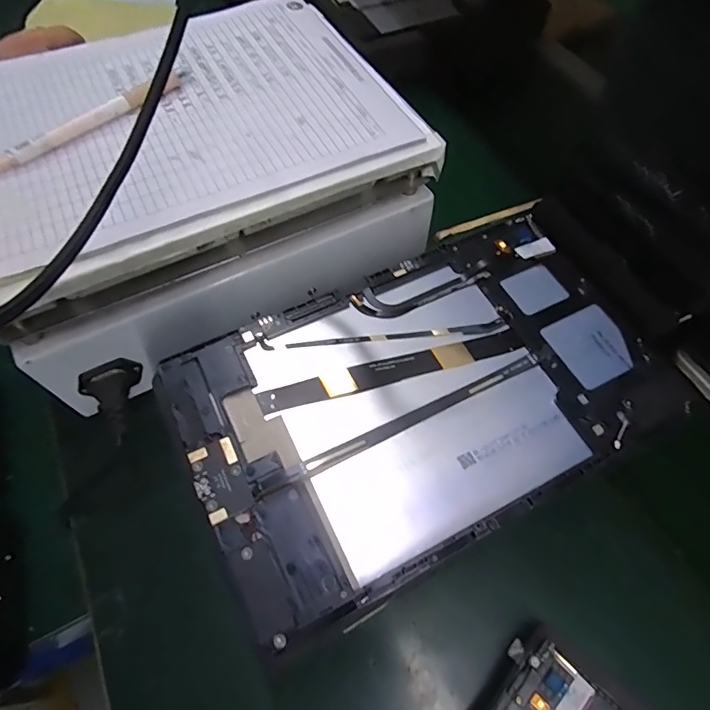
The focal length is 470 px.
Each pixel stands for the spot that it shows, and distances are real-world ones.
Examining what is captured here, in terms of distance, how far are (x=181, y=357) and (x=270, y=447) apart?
0.07 m

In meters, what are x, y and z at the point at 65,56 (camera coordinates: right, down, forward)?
(-0.212, -0.219, 0.353)

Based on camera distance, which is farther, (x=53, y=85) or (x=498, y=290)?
(x=53, y=85)

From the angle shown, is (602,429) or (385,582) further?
(602,429)

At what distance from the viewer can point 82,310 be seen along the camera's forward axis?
28.8 cm

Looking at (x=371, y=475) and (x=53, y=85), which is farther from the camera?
(x=53, y=85)

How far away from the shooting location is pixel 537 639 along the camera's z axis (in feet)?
0.91

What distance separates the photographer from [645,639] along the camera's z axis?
29.3 cm

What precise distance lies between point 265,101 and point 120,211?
0.424 feet

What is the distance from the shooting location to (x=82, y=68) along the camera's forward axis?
34.5cm

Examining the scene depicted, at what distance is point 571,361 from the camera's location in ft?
0.82

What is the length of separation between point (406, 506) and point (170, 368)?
138mm

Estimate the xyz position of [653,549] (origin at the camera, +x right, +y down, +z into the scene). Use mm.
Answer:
(203, 133, 318)

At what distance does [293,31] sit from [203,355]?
27.9 cm

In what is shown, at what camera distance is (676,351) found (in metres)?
0.38

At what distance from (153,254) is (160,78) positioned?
94mm

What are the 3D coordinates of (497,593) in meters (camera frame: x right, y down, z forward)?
(0.097, 0.162, 0.319)

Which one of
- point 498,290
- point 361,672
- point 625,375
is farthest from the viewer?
point 361,672

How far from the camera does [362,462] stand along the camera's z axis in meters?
0.22

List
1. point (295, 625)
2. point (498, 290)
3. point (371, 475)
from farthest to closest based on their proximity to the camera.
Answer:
point (498, 290), point (371, 475), point (295, 625)

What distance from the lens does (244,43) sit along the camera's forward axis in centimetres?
36.3

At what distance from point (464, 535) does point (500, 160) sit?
0.74m

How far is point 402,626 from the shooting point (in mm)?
313
